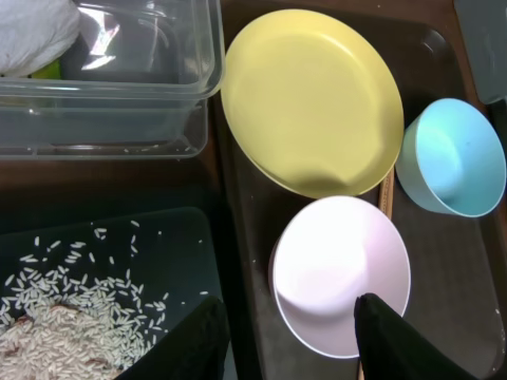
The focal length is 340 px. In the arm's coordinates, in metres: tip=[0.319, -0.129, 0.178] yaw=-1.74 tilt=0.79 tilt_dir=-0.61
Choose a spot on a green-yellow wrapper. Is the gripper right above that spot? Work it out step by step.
Green-yellow wrapper: pixel (44, 70)
Where the gripper would land: (189, 286)
Gap right in the image ≈ -0.114 m
Gap up in the image ≈ 0.148 m
Image right, in the arm's axes = (cos(yaw), sin(yaw)) = (cos(-1.74), sin(-1.74)) = (-0.168, -0.986)
Image up, in the arm's axes = (-sin(yaw), cos(yaw)) = (0.986, -0.168)
Move = gap right × image right + gap up × image up = -0.114 × (-0.168, -0.986) + 0.148 × (0.986, -0.168) = (0.165, 0.088) m
Target = tip + move = (0.319, -0.129) + (0.165, 0.088) = (0.484, -0.041) m
Length of the move = √(0.165² + 0.088²) = 0.187 m
Lined up (within 0.02 m)? 0.187 ≥ 0.02, so no
